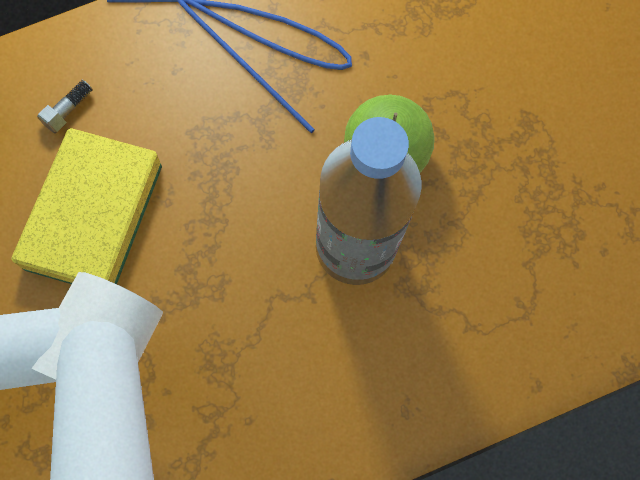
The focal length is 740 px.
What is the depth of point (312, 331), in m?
0.535
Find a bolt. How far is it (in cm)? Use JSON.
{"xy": [64, 107], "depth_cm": 57.1}
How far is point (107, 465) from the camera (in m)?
0.294
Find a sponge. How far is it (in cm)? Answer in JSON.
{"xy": [88, 209], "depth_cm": 53.3}
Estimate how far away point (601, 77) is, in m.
0.608
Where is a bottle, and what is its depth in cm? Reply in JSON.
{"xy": [366, 202], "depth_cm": 41.5}
